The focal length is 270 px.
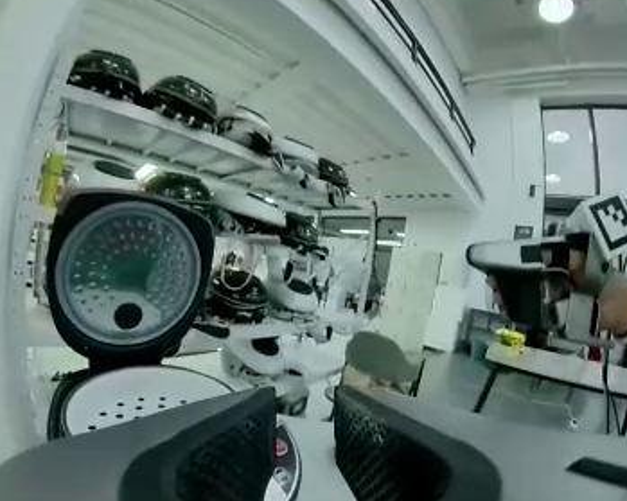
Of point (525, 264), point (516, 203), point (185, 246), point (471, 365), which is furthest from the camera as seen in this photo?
point (516, 203)

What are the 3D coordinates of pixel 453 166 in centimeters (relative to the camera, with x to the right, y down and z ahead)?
(174.8, -105.9, 312.2)

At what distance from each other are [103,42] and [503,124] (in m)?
5.954

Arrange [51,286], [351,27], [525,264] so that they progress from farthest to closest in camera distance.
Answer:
[351,27] → [51,286] → [525,264]

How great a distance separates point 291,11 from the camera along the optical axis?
1.163 m

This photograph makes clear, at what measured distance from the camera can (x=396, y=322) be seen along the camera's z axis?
4850 millimetres

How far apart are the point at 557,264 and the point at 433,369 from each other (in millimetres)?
3535

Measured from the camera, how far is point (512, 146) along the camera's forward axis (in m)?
4.133

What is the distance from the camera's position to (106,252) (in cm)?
35.2

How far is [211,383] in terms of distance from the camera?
40.0 cm

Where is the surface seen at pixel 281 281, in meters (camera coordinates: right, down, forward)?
(-0.166, 0.157, 1.377)

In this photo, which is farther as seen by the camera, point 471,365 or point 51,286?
point 471,365

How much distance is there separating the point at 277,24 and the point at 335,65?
48.3cm

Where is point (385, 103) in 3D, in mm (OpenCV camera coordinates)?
(561, -1147, 1940)

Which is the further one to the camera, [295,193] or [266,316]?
[295,193]

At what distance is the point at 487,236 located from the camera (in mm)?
4293

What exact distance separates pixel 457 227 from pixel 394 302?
1.829 metres

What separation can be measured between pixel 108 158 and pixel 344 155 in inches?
121.93

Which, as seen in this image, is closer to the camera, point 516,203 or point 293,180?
point 293,180

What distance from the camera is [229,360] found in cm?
159.0

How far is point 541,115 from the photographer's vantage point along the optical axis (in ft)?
12.492

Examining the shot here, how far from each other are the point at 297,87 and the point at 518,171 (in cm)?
421.5

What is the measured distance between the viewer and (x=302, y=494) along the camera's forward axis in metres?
0.403
